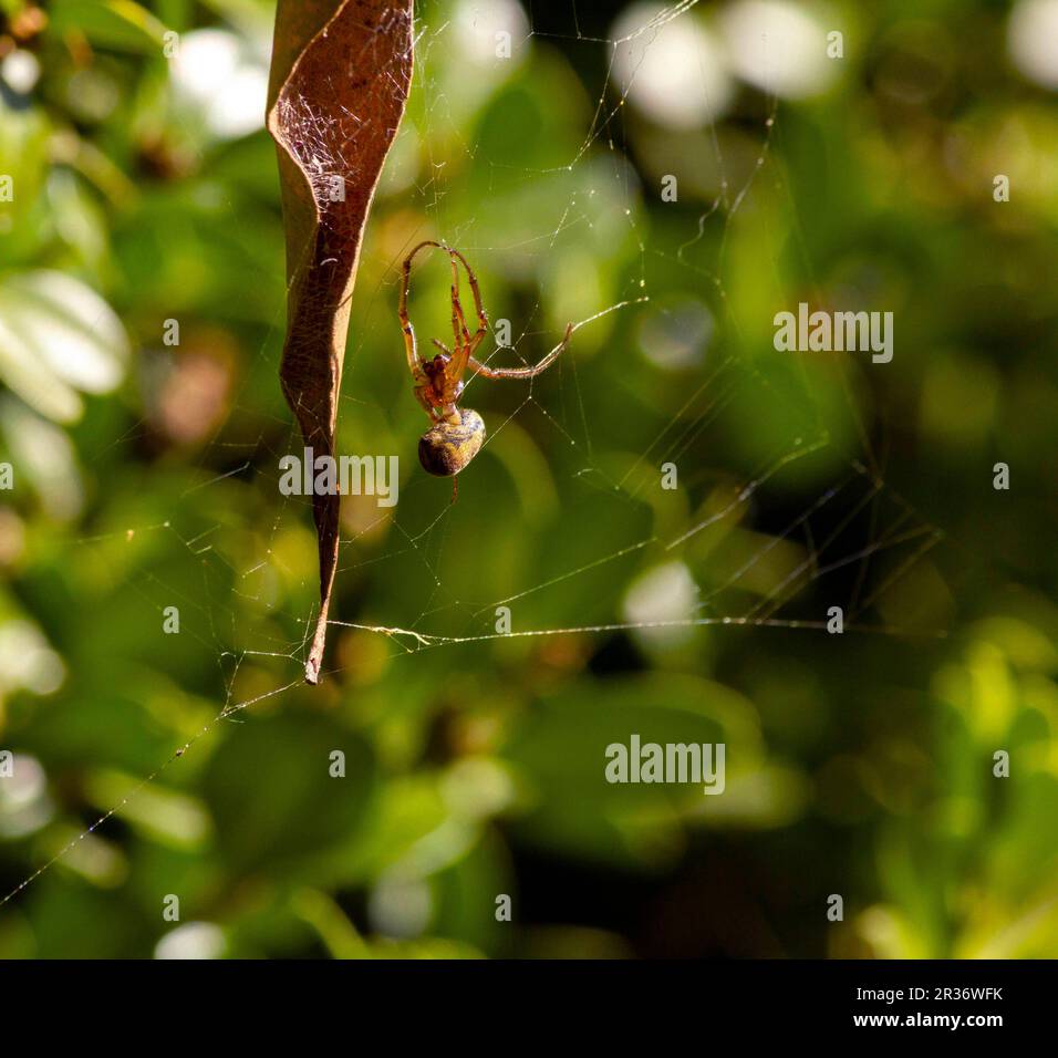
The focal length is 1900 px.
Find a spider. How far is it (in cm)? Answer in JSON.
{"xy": [448, 373], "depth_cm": 18.1}
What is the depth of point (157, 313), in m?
0.224
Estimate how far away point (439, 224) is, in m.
0.223
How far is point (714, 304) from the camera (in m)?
0.251
